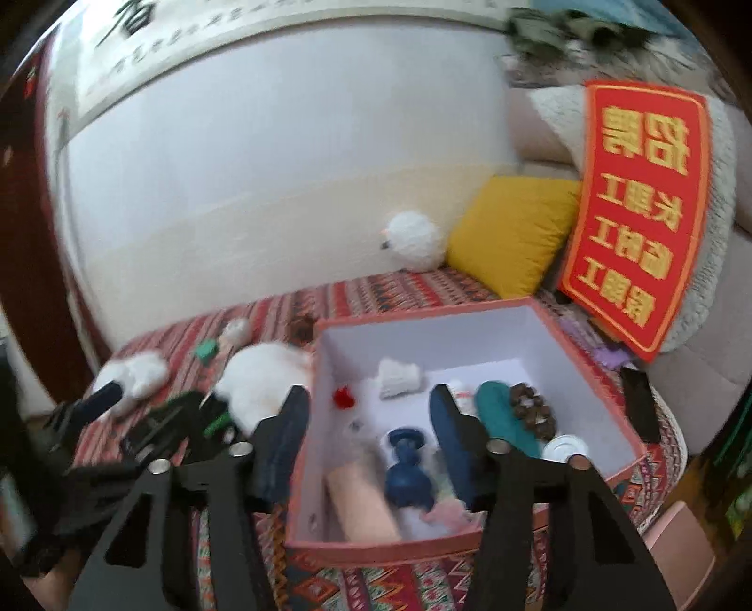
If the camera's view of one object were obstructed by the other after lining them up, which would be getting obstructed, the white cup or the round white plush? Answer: the round white plush
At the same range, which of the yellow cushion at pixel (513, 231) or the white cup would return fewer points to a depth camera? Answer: the white cup
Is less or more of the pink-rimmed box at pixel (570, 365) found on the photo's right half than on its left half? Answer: more
